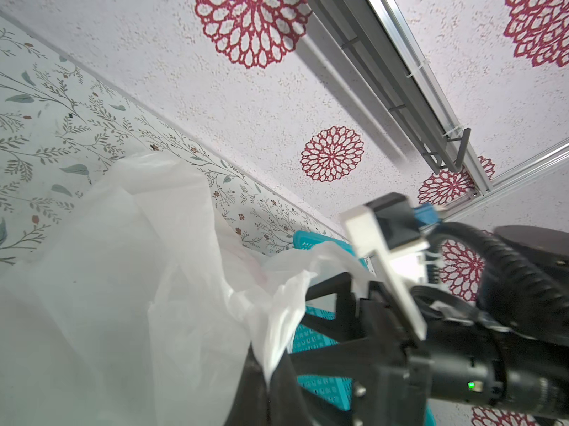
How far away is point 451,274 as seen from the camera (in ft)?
2.60

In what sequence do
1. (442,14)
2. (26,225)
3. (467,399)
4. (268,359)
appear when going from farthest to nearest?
(442,14) > (26,225) > (467,399) > (268,359)

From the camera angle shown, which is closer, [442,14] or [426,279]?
[426,279]

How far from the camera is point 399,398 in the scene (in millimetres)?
133

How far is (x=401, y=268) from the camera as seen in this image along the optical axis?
168 millimetres

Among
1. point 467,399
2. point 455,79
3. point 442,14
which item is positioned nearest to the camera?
point 467,399

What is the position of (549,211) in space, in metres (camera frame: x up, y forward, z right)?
(0.005, 0.682, 0.707)

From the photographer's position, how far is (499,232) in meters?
0.17

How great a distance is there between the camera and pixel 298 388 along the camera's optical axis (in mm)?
67

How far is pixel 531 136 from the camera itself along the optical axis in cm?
66.9

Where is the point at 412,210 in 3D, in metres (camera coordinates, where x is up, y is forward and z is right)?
(0.002, 0.161, 0.083)

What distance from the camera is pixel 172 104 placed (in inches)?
20.09

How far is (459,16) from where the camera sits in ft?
1.49

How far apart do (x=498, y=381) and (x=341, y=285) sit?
115 millimetres

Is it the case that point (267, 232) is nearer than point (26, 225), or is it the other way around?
point (26, 225)

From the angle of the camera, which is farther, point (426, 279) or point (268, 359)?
point (426, 279)

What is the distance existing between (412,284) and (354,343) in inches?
2.38

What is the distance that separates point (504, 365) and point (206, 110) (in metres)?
0.58

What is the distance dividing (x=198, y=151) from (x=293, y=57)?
0.27 meters

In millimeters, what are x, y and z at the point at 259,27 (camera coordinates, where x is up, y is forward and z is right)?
(325, 439, -49)

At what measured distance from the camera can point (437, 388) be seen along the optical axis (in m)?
0.16

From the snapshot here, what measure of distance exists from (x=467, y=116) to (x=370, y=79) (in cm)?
34.9

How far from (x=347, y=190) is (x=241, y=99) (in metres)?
0.41
